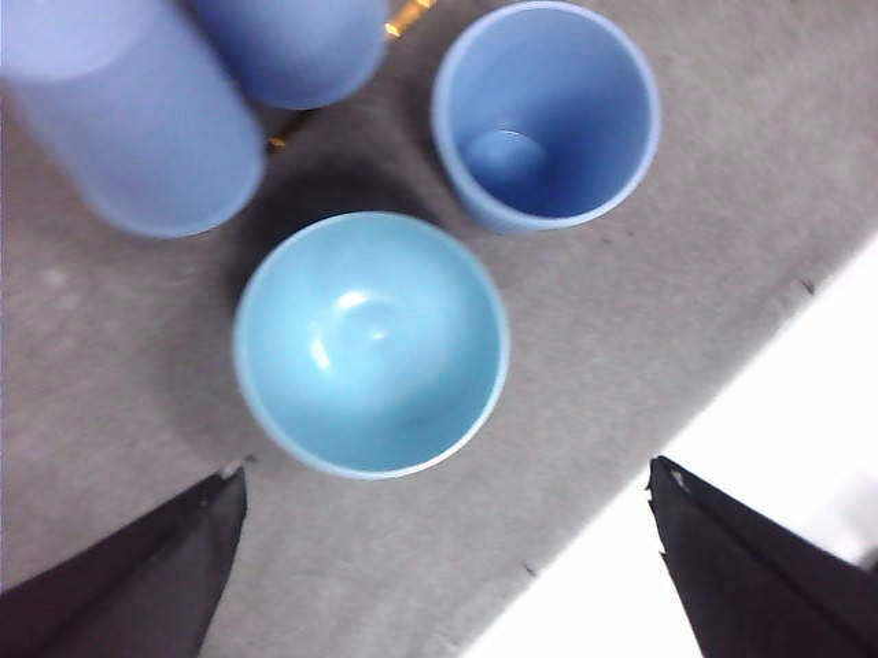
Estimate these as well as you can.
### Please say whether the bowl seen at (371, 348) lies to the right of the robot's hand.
No

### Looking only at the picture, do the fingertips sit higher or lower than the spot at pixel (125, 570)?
Higher

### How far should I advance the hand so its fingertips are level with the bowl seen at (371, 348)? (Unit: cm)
19.7

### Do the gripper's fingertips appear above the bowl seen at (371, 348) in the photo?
No

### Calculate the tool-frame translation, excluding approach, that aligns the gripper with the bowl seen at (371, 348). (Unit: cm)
4.2 to the left and 5.3 down

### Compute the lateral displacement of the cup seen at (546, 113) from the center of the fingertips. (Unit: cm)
4.6 to the right

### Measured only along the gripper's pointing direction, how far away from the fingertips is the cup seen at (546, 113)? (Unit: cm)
21.6

